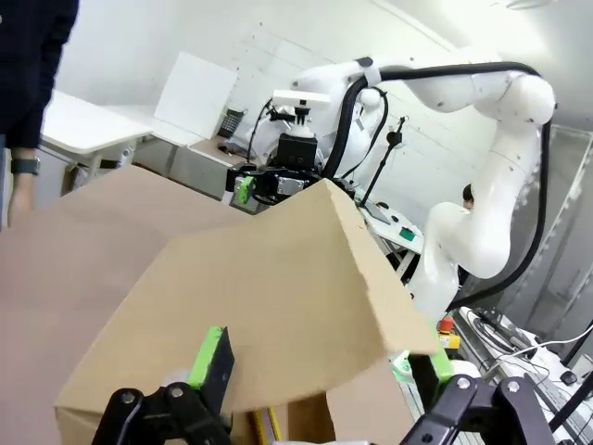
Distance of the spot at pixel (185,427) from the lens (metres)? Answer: approx. 0.080 m
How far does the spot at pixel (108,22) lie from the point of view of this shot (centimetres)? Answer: approx. 158.1 cm
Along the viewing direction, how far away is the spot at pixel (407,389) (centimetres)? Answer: approx. 65.5 cm
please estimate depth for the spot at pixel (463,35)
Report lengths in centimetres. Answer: approx. 247.1 cm
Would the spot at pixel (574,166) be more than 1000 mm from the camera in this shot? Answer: yes
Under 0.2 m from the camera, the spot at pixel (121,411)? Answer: yes
